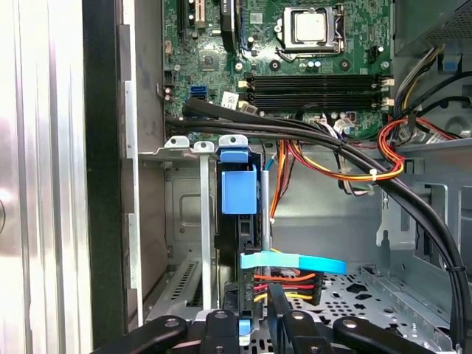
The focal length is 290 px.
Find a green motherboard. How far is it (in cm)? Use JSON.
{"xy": [197, 59], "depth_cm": 31.5}
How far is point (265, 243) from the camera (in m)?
0.188
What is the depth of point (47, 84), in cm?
33.3
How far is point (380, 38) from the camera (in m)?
0.313
